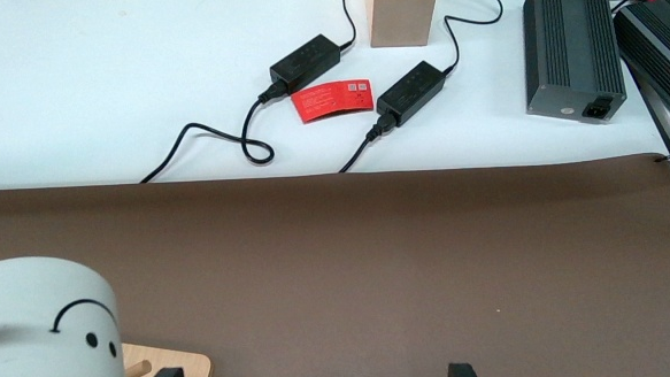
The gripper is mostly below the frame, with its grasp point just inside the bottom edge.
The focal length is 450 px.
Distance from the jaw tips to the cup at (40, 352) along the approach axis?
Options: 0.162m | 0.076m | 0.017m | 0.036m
0.036m
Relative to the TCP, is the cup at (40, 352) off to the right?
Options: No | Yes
No
